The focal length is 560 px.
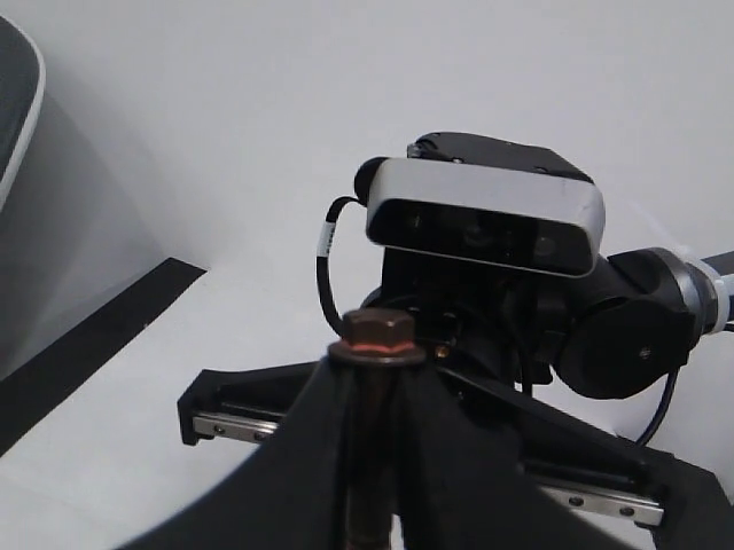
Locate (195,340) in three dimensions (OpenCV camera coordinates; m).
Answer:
(-0.178, 0.093, 0.586)

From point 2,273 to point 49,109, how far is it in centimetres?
25.4

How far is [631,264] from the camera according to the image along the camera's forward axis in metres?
0.27

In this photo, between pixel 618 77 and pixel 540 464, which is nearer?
pixel 540 464

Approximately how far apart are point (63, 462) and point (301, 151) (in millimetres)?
380

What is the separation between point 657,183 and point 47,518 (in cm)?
60.7

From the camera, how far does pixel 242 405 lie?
18.3 cm

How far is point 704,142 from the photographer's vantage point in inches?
22.19

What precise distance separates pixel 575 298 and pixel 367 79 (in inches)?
16.47

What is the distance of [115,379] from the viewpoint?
50.5 cm

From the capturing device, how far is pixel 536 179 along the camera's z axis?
0.17m

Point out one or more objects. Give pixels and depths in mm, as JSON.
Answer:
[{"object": "copper-coloured bolt", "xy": [369, 344], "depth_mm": 101}]

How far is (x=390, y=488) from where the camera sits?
10.1 centimetres

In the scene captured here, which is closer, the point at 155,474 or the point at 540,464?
the point at 540,464

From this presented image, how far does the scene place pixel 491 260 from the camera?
7.25 inches

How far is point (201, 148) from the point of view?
666mm

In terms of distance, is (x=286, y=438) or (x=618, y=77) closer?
(x=286, y=438)

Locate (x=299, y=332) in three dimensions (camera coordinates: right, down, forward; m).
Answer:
(-0.079, 0.096, 0.660)
